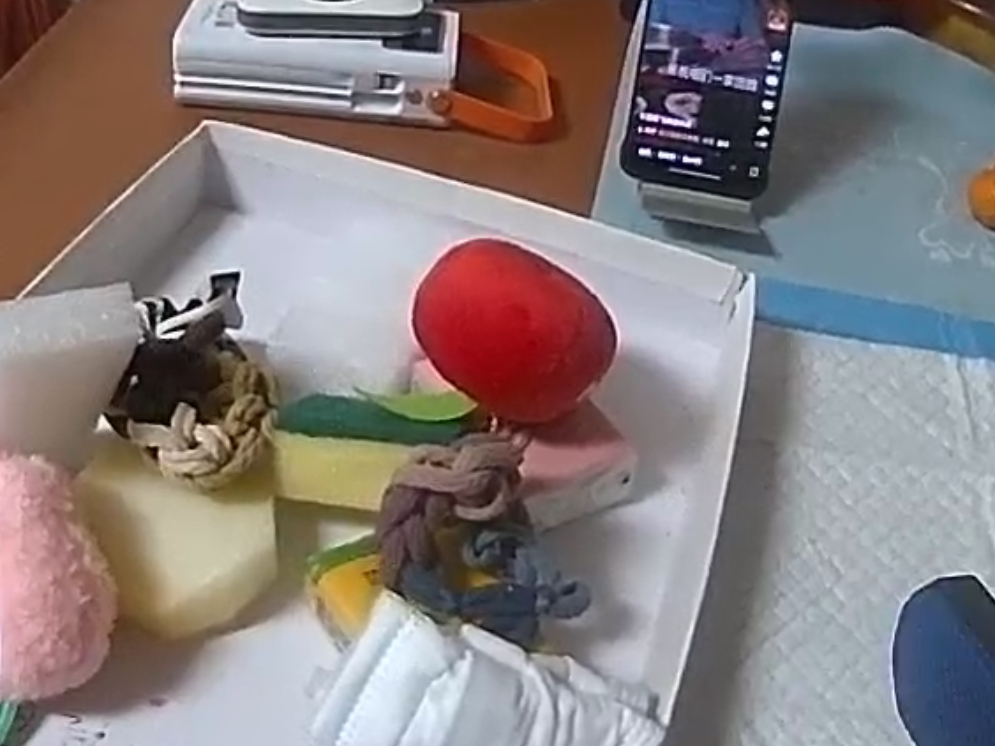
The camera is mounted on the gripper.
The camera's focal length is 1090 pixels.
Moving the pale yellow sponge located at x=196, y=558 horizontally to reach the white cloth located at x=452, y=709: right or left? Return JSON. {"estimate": "right"}
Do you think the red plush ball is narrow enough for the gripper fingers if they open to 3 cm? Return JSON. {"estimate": false}
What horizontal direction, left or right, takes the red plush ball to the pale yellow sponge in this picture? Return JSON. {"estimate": "left"}
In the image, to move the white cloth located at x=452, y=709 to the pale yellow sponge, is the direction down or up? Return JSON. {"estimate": "up"}
